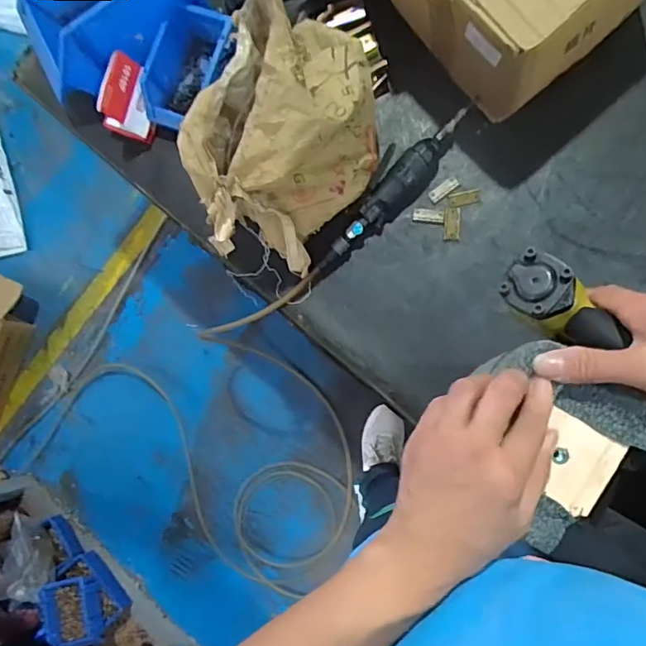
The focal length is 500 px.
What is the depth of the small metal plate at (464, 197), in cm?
82.5
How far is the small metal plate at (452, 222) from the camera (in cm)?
83.5
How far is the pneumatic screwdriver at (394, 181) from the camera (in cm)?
82.5
